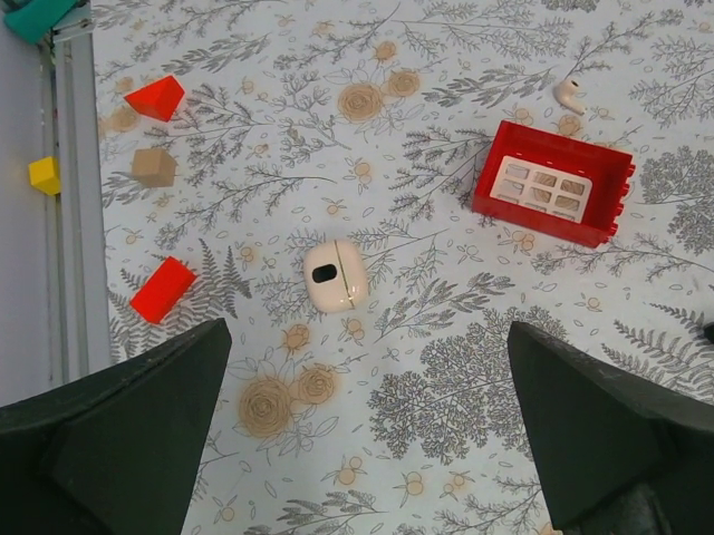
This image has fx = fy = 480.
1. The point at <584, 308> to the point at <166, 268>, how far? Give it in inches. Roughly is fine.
That's roughly 13 inches.
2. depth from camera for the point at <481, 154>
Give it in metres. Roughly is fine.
That's 0.39 metres.
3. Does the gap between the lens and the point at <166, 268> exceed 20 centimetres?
yes
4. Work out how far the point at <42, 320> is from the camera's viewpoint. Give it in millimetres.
Somewhere near 451 millimetres.
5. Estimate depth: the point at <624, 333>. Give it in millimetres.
330 millimetres, roughly.
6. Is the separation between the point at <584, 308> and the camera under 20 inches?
yes
